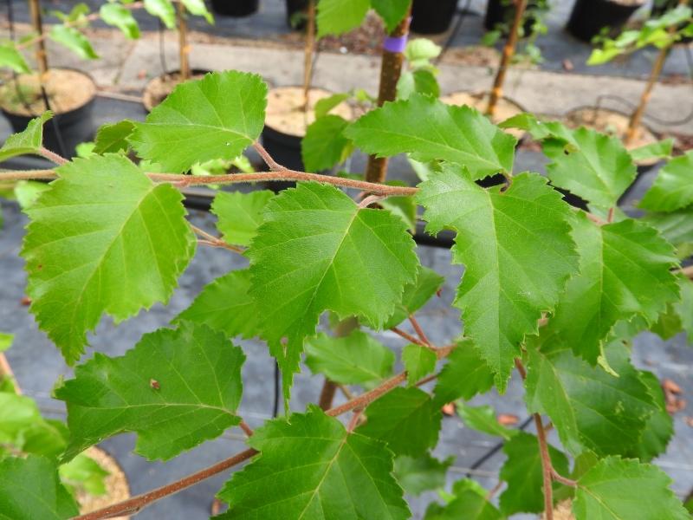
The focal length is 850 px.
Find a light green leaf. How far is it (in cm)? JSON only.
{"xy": [502, 256], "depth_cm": 29.1}
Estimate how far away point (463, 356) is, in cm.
36.7
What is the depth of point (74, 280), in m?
0.285
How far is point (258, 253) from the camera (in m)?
0.289
